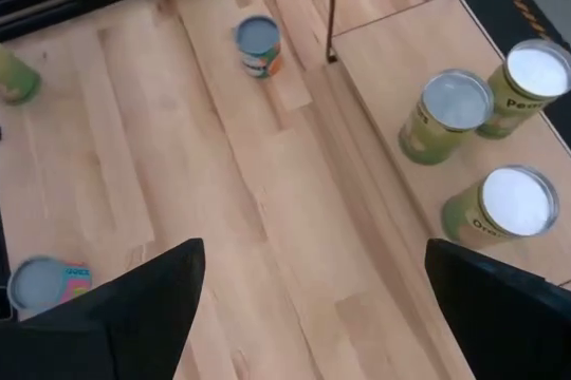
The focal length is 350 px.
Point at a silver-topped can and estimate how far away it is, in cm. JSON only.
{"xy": [503, 210], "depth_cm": 30.6}
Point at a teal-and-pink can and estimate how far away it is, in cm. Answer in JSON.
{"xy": [256, 35], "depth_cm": 48.1}
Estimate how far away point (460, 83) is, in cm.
34.8
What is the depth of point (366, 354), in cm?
40.9
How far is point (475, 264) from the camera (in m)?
0.085
